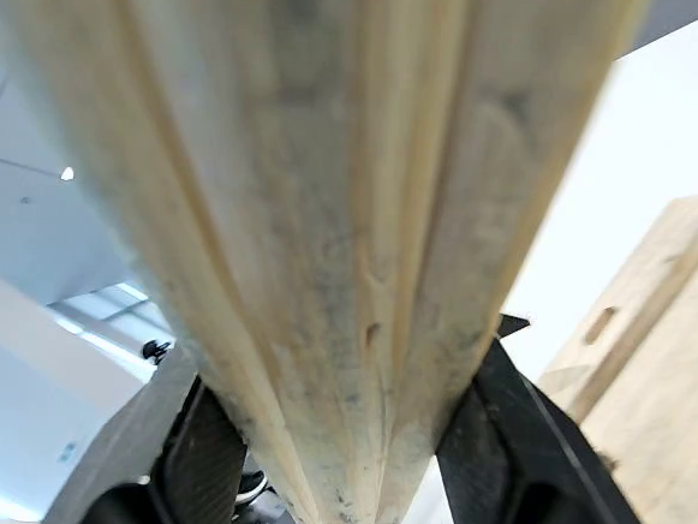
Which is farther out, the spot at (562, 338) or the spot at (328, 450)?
the spot at (562, 338)
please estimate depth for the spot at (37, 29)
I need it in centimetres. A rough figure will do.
approximately 4cm
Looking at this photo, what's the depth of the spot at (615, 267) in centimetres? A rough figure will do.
approximately 32cm
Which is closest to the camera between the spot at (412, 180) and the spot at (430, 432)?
the spot at (412, 180)
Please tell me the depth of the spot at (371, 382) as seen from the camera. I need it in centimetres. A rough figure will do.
approximately 6cm
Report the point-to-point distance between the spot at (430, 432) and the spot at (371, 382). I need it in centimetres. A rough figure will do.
approximately 2cm
